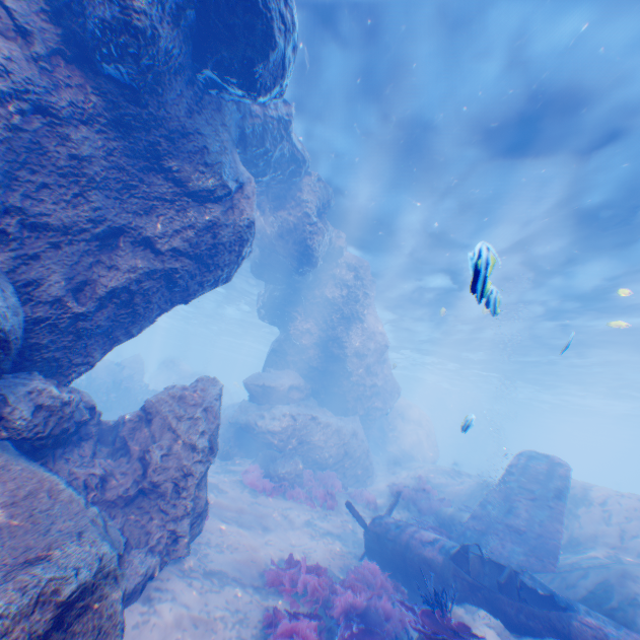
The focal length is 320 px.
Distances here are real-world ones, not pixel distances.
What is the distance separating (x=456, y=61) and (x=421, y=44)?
3.41ft

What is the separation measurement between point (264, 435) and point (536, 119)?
52.1 feet

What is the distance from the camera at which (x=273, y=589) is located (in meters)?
7.70

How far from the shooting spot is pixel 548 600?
6695mm

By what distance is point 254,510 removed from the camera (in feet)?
37.8

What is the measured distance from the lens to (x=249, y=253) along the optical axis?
28.5 feet

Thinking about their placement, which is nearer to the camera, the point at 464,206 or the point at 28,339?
the point at 28,339

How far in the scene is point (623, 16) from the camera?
6.90 m

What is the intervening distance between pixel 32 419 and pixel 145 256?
340 cm

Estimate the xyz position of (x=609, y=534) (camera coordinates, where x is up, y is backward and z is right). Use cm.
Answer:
(-677, -1023, 915)

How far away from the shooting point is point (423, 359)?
40280 millimetres

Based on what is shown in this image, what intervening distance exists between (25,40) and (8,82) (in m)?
0.78

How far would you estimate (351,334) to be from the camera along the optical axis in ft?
61.3

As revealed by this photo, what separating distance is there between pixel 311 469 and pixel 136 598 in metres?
11.4

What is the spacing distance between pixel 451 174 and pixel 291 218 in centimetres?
628

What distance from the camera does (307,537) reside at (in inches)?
435

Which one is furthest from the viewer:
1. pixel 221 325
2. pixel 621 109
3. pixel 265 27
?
pixel 221 325

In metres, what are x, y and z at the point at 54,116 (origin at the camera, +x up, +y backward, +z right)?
(3.08, -4.92, -4.01)

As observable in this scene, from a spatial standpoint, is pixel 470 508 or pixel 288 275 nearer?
pixel 470 508

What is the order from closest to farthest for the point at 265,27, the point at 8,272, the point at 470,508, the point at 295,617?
the point at 8,272 < the point at 265,27 < the point at 295,617 < the point at 470,508

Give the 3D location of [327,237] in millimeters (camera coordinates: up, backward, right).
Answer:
(3939, -15526, 338)

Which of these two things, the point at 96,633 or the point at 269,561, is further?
the point at 269,561

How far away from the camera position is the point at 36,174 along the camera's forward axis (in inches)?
194
